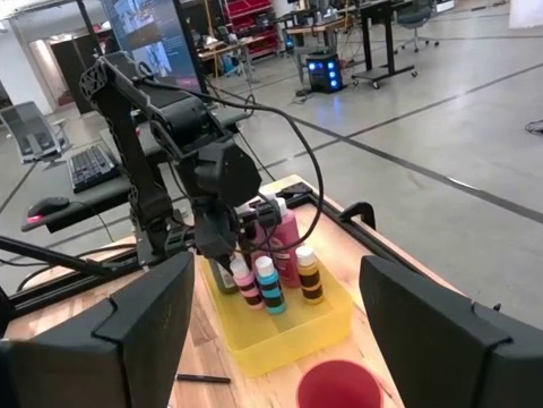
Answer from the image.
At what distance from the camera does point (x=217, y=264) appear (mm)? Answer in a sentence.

Measured from the camera, point (x=217, y=264) is 645 millimetres away.

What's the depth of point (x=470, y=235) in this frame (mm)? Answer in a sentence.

From the lens, point (x=470, y=235) is about 2084 millimetres away.

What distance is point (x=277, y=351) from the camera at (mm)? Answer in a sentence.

In this image, the depth of point (x=277, y=351) is roughly 505 millimetres.

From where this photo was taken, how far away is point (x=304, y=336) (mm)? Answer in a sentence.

Point (x=304, y=336) sits 510 millimetres from the camera.

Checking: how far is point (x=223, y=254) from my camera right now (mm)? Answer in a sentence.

Looking through the camera, point (x=223, y=254) is about 568 millimetres away.

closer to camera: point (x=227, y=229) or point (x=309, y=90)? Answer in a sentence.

Point (x=227, y=229) and point (x=309, y=90) differ in depth, and the closer of them is point (x=227, y=229).

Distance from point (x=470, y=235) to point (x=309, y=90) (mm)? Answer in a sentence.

Between point (x=309, y=90) and point (x=470, y=235), the distance is 3764 millimetres.

